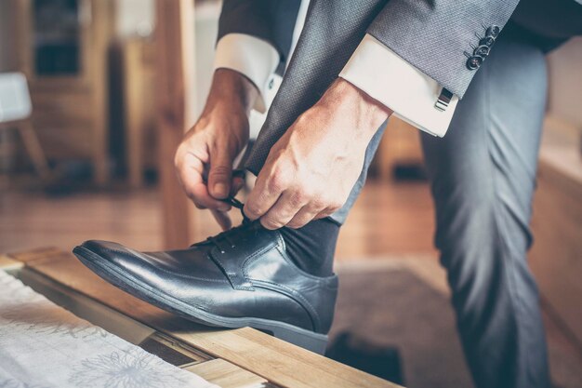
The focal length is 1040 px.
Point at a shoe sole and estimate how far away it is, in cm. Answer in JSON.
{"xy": [195, 312], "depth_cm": 106.1}
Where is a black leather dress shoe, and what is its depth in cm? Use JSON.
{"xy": [226, 283], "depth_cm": 110.1}
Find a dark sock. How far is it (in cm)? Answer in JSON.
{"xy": [312, 246], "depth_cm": 114.6}
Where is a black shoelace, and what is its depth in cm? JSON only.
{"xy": [228, 233], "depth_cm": 114.6}
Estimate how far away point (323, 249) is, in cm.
115.6
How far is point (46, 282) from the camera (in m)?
1.235
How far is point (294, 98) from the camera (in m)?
1.104
